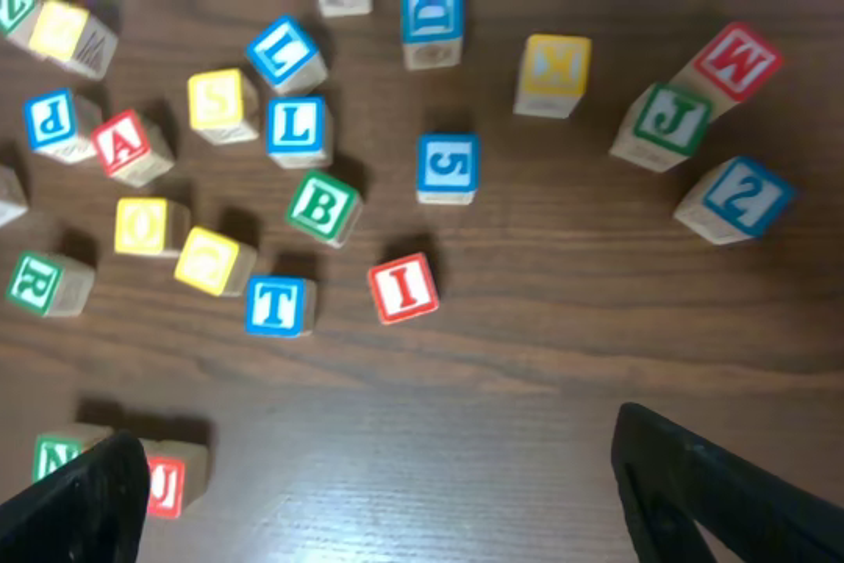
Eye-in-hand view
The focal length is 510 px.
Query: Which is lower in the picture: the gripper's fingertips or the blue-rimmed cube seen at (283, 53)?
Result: The gripper's fingertips.
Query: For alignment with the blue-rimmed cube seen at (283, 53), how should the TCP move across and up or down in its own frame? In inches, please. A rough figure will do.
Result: Left: 2 in, then up: 3 in.
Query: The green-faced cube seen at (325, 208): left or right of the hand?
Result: Left.
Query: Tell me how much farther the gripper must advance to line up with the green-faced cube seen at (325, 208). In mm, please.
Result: 185 mm.
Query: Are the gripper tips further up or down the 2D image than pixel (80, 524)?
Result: Up.
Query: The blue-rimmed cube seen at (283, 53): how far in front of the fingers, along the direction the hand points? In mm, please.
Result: 228 mm.
